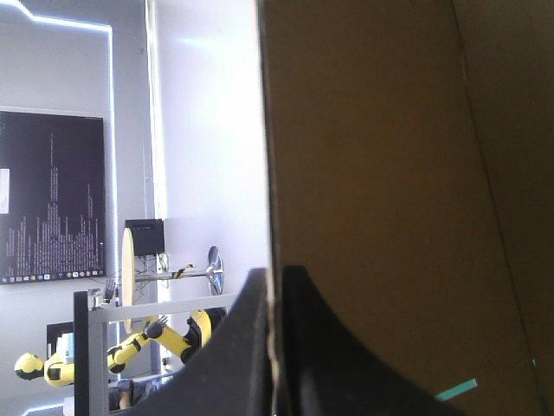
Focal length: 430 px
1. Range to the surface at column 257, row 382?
About 0.067 metres.
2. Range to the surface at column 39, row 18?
About 3.703 metres.
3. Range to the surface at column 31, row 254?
About 3.351 metres.
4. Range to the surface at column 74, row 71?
About 3.780 metres.
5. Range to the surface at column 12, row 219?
About 3.329 metres.
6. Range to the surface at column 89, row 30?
About 3.895 metres.
